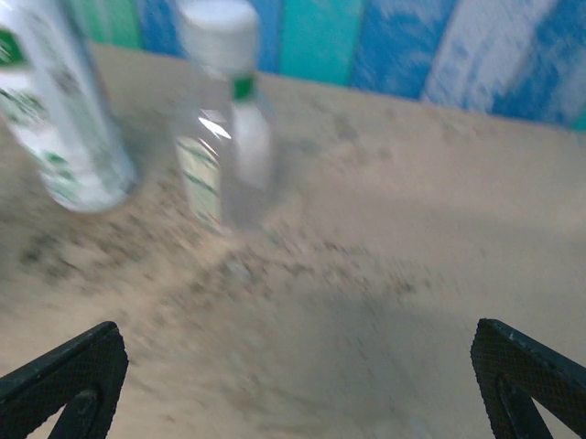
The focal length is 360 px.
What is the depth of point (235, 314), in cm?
24.9
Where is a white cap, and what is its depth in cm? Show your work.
Location: (221, 27)
Edges: (181, 37), (258, 37)
Apparent size = 258 − 181 = 77 px
Real size ≈ 4.0 cm
Distance = focal length × real size / apparent size = 360 × 4.0 / 77 = 18.7 cm
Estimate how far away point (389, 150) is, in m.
0.38
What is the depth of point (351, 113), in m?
0.42
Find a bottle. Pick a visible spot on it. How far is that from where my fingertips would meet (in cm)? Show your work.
Where the fingertips would meet: at (298, 339), depth ≈ 9.6 cm
Bottle: at (53, 105), depth ≈ 21.7 cm
Ahead = object depth − fingertip depth = 21.7 − 9.6 = 12.1 cm
Right of the fingertips ≈ -14.8 cm
Down from the fingertips ≈ -10.1 cm
Distance = √(ahead² + right² + down²) = √(12.1² + (-14.8)² + (-10.1)²) = 21.6 cm
